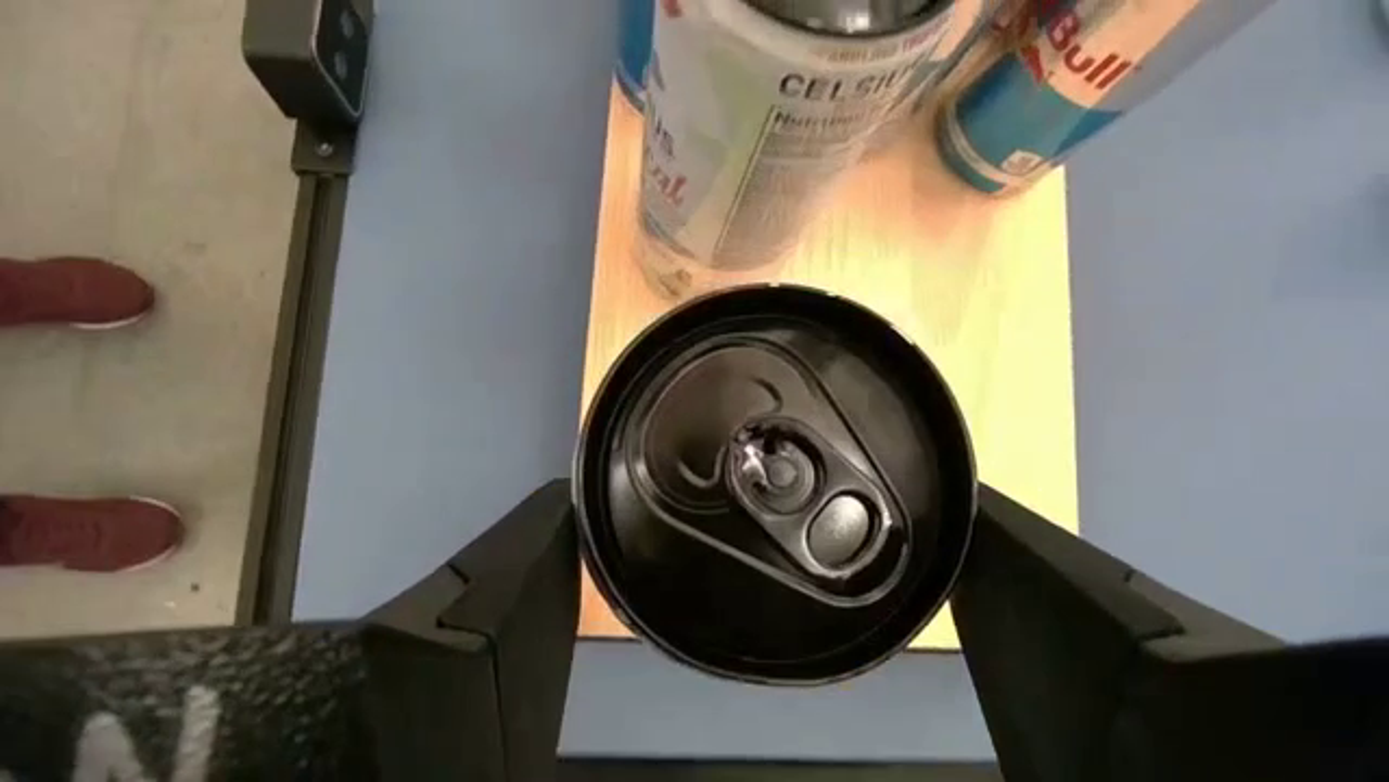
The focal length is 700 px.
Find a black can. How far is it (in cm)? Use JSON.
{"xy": [773, 463], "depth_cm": 9.7}
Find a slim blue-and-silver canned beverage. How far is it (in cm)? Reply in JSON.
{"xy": [1101, 51], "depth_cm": 20.8}
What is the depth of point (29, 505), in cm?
81.8
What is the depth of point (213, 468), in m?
0.937
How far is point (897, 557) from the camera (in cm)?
9.6
